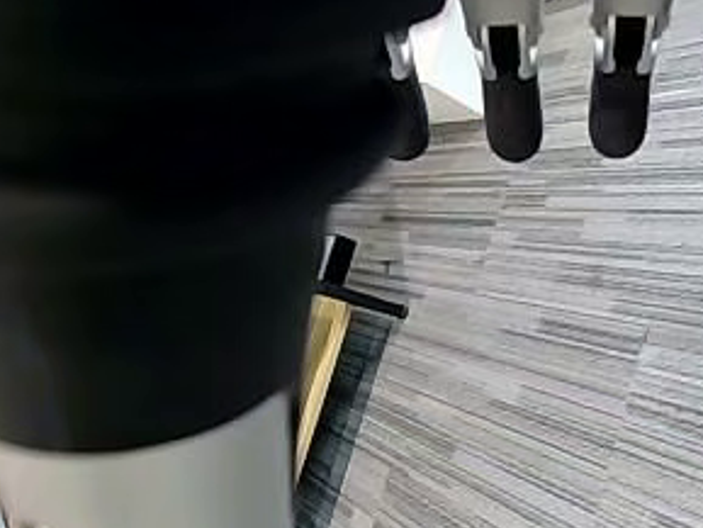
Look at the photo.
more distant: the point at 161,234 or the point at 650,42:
The point at 650,42
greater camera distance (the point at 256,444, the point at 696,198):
The point at 696,198
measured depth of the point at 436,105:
53.4 inches
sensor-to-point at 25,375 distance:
2.4 inches
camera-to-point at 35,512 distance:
2.6 inches
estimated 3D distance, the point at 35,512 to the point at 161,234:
1.1 inches
